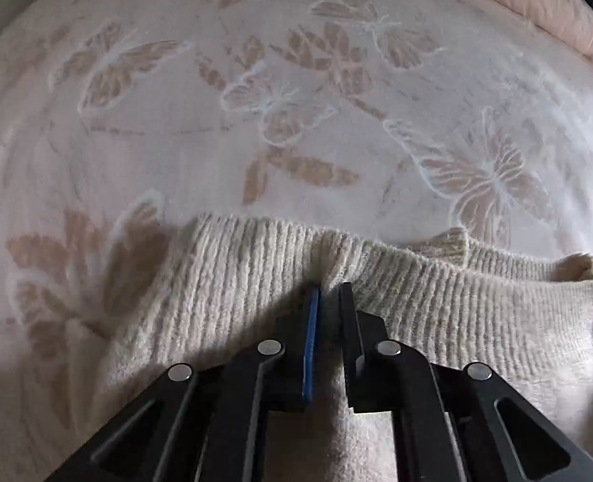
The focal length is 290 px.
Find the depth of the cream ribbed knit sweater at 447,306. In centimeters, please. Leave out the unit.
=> 12.8
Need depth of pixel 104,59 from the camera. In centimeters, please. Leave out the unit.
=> 16.2
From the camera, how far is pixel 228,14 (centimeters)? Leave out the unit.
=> 19.8
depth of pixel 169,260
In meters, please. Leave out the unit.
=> 0.117
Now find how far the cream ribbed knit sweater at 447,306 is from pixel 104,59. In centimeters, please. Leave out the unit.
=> 28.8
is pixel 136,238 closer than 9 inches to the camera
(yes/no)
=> Yes.
